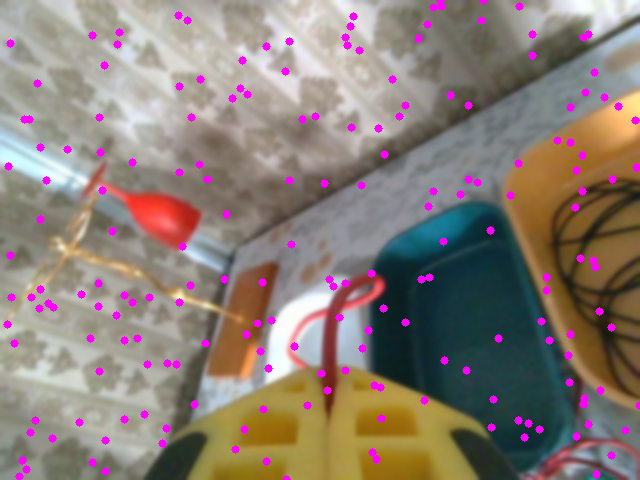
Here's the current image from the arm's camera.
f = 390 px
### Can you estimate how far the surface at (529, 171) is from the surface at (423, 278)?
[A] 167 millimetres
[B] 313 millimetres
A

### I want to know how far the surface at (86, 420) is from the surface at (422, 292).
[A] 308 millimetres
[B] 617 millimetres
B

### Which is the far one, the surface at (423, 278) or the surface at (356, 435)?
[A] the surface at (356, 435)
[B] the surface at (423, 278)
B

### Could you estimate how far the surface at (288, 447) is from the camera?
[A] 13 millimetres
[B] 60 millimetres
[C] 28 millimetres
B

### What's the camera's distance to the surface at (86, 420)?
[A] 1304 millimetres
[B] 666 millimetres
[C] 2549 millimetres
B

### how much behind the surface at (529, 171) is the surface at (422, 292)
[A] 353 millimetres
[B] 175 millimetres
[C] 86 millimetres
C

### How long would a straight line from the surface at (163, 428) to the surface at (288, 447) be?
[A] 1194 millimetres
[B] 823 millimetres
B

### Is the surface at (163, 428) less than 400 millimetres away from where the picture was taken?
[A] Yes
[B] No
B

